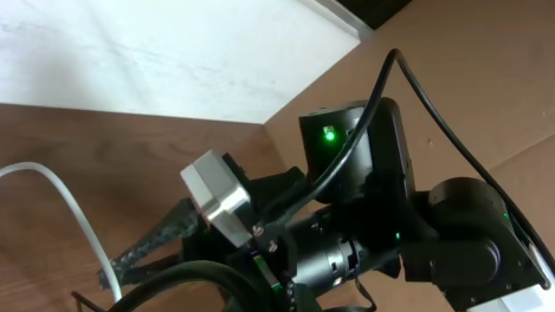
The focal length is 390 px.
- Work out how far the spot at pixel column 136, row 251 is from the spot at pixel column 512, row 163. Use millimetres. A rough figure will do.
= 787
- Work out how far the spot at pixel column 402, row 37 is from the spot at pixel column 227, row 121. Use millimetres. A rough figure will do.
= 465
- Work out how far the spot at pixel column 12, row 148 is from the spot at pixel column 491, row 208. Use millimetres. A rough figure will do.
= 577
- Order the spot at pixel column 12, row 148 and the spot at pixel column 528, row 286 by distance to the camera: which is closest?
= spot at pixel column 528, row 286
